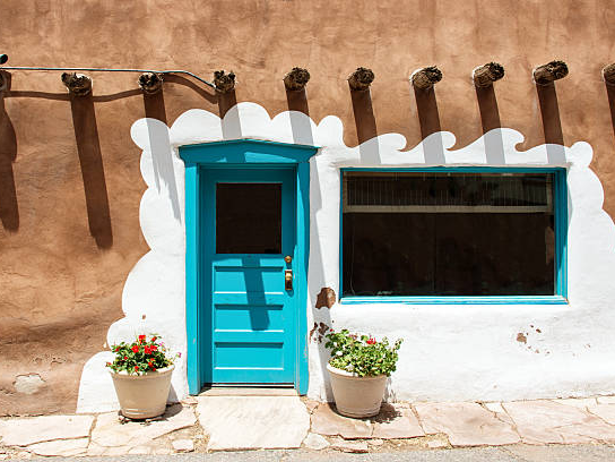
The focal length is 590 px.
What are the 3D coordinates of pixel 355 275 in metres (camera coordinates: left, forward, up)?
(-0.43, 5.27, -0.40)

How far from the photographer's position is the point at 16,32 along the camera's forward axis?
4.97 metres

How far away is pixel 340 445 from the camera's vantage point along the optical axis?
4291 mm

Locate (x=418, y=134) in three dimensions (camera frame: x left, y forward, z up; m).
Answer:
(-0.96, 5.15, 0.84)

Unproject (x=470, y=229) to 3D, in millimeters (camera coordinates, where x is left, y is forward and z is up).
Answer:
(-1476, 5379, 16)

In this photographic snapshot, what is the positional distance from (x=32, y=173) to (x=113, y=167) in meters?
0.67

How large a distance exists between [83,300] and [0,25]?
94.6 inches

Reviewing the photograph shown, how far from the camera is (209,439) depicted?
435cm

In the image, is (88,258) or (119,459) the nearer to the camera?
(119,459)

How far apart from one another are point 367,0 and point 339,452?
3.71m

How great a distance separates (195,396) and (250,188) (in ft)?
6.09

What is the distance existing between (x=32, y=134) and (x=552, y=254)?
4655 mm

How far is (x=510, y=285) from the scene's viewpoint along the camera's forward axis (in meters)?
5.40

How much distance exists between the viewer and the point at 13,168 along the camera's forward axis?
4.93 meters

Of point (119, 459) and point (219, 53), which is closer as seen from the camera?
point (119, 459)

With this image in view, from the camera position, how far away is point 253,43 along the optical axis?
16.7ft

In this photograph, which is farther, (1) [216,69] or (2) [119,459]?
(1) [216,69]

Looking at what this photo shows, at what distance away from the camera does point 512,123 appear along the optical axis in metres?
5.20

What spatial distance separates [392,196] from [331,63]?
4.15 ft

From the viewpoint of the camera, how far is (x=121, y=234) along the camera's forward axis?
4973mm

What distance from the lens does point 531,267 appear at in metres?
5.41
